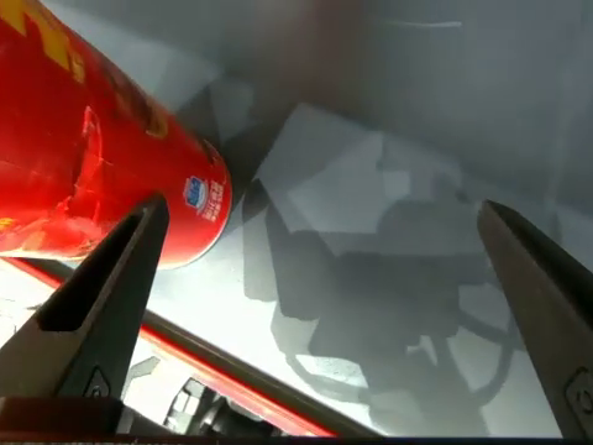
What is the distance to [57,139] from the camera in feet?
0.28

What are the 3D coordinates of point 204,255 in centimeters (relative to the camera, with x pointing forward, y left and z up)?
(20.0, 4.5, -1.6)

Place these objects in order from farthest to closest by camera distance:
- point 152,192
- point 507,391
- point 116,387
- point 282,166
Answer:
1. point 282,166
2. point 507,391
3. point 152,192
4. point 116,387

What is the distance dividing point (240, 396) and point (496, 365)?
112 mm

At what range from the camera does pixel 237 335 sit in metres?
0.19

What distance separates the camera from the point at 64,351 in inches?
2.77

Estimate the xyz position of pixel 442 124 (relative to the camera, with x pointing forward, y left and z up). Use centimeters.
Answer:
(19.4, -7.0, 4.7)

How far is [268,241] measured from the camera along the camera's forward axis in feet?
0.64

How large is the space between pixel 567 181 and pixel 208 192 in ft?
0.52

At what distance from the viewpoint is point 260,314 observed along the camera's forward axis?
19.1cm

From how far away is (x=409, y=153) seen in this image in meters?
0.19

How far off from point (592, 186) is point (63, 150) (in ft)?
0.67

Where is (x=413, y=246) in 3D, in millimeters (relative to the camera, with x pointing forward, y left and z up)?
(186, -53, -11)

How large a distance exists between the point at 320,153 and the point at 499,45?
0.335ft

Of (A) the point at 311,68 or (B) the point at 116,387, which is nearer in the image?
(B) the point at 116,387

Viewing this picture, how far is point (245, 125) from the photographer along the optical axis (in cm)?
21.0

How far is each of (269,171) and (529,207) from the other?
0.12 meters

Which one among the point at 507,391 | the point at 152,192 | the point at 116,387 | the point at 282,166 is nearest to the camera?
the point at 116,387

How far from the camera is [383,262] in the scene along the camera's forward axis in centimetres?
18.6

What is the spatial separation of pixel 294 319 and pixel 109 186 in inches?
4.27

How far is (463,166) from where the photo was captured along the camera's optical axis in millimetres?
189

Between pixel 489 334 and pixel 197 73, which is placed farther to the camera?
pixel 197 73
